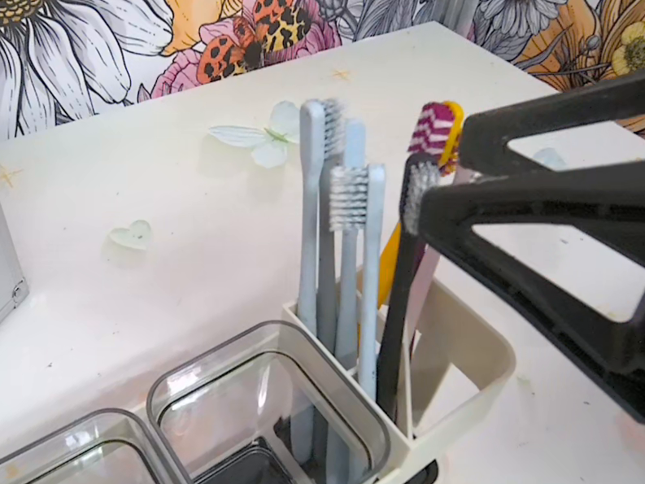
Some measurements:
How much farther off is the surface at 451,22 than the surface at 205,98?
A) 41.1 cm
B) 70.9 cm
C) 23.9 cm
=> C) 23.9 cm
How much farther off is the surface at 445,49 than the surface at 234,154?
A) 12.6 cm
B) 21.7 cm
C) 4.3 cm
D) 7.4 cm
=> B) 21.7 cm
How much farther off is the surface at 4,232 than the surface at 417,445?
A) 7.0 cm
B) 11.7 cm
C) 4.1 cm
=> B) 11.7 cm
